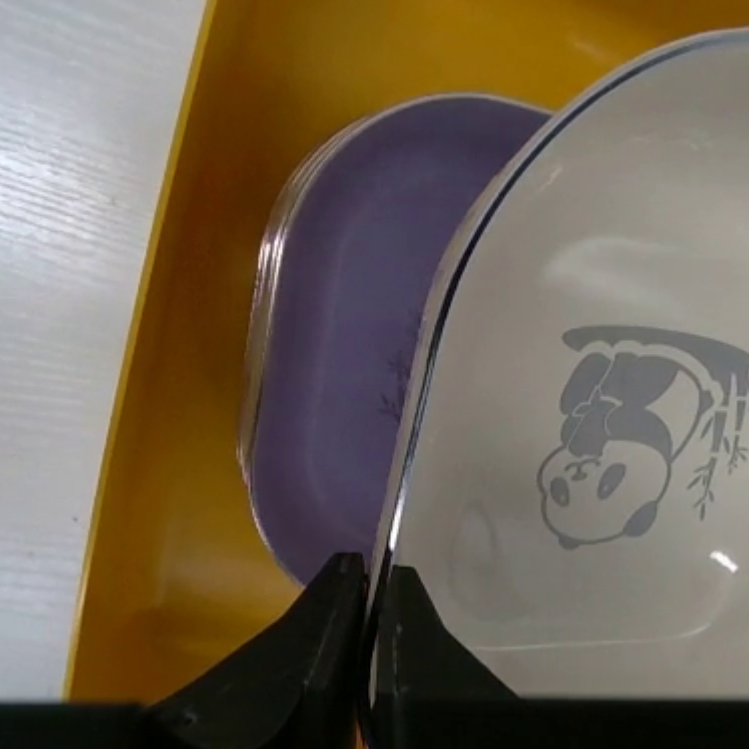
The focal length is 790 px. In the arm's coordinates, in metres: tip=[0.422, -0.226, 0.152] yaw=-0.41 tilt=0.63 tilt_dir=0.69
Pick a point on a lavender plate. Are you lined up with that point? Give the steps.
Lavender plate: pixel (369, 211)
Spot straight below the gripper: (290, 453)
Gap right in the image: about 0.025 m
Gap up in the image: about 0.066 m
Image right, in the arm's axes = (cos(yaw), sin(yaw)) = (cos(-0.41), sin(-0.41)) = (0.917, -0.399)
Image up, in the arm's axes = (-sin(yaw), cos(yaw)) = (0.399, 0.917)
Move = gap right * image right + gap up * image up = 0.025 * (0.917, -0.399) + 0.066 * (0.399, 0.917) = (0.049, 0.051) m
New position = tip + move = (0.422, -0.226) + (0.049, 0.051) = (0.471, -0.175) m
Distance to move = sqrt(0.049^2 + 0.051^2) = 0.071 m
Lined up (within 0.02 m)? 0.071 >= 0.02, so no
